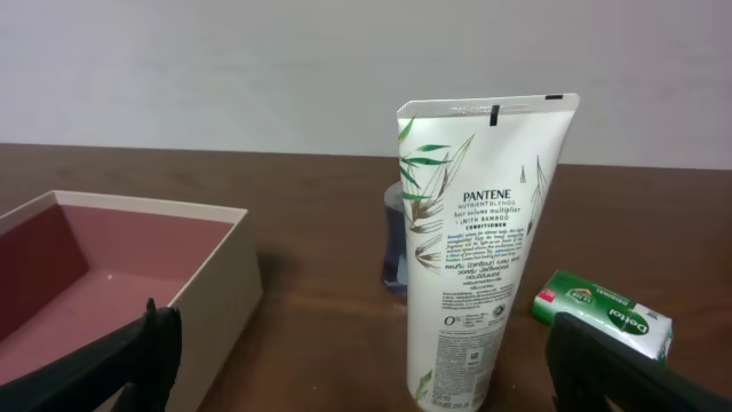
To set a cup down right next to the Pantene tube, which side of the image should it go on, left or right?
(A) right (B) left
(A)
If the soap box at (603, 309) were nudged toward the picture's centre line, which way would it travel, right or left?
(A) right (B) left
(B)
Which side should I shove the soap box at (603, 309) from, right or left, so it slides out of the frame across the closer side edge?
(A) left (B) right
(A)
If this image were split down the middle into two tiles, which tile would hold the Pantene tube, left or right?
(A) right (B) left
(A)
